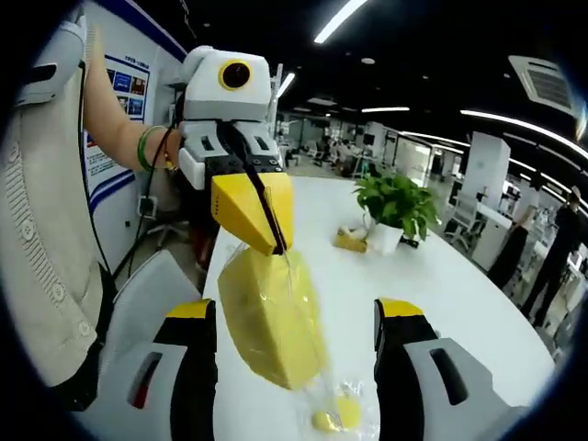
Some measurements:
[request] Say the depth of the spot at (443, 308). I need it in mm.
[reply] 451
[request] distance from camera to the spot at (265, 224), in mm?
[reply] 91
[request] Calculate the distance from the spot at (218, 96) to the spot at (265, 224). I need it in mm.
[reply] 118
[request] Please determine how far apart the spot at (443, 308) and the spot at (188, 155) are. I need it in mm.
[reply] 739
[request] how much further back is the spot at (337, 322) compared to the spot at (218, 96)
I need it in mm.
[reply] 306
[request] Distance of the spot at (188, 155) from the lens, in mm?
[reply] 110
